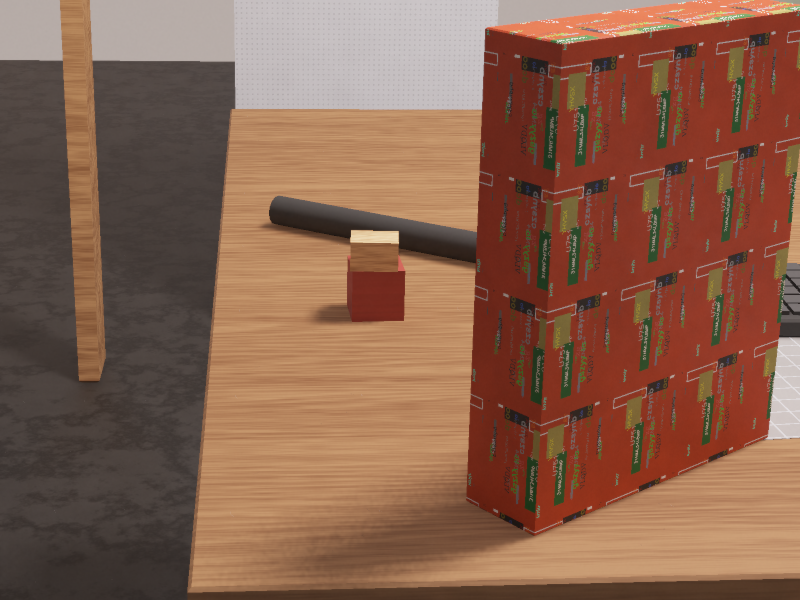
Question: Note to self: check how much farther the block near (376, 295) is from the camera than the box near (628, 249).
A) 6 inches
B) 12 inches
Answer: B)

Question: Would the spot at (190, 516) be farther from the viewpoint than the spot at (775, 449)?
A) No
B) Yes
Answer: B)

Question: I need to know: is the spot at (405, 247) over 20 inches from the camera?
A) Yes
B) No
Answer: A)

Question: camera to the spot at (507, 444) distance pls
A) 32 inches
B) 21 inches
Answer: A)

Question: Tell me the distance from the camera to the spot at (630, 293).
A) 32 inches
B) 54 inches
Answer: A)

Question: Distance between the block near (376, 295) and the spot at (563, 186) please
A) 26 inches
B) 8 inches
C) 15 inches
Answer: C)

